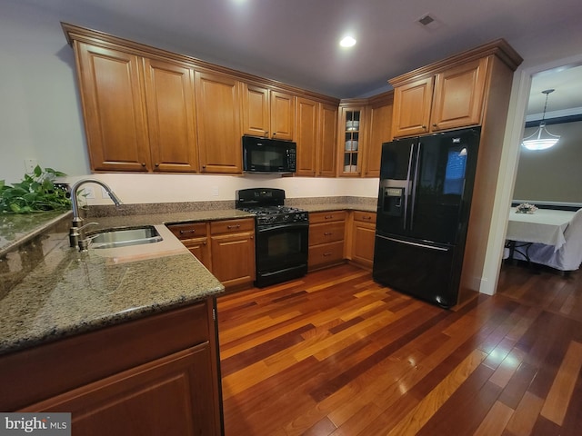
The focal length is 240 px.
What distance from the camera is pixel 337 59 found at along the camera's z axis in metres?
2.65

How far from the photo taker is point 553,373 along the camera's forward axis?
1.57 meters

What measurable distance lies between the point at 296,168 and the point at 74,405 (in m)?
2.90

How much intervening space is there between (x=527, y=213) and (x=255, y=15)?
4.70m

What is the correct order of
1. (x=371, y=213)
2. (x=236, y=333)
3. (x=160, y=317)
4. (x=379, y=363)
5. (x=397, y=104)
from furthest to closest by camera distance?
(x=371, y=213) → (x=397, y=104) → (x=236, y=333) → (x=379, y=363) → (x=160, y=317)

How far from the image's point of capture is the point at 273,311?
2.30m

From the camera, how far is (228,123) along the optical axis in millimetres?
2635

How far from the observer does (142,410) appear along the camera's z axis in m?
0.76

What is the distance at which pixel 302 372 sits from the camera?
1576 millimetres

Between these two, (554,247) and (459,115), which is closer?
(459,115)

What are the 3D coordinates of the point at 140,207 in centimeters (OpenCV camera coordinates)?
(-157, -11, 247)

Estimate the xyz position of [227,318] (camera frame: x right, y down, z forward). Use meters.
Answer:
(-0.58, 0.92, 2.18)

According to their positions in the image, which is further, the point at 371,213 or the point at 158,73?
the point at 371,213

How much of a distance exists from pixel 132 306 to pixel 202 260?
1.74 metres

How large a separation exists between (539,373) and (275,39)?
11.1 ft

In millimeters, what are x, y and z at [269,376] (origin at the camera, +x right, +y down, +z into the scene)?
(-140, 1037, 1546)

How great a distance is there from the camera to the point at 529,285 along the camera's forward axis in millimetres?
2865

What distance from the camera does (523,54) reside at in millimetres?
2238

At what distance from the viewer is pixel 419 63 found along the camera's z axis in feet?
8.87

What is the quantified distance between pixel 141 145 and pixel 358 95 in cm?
318

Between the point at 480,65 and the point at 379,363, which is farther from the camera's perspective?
the point at 480,65

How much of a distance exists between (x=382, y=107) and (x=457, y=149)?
1.46 meters

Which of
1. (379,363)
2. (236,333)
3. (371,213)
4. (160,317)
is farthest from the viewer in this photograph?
(371,213)
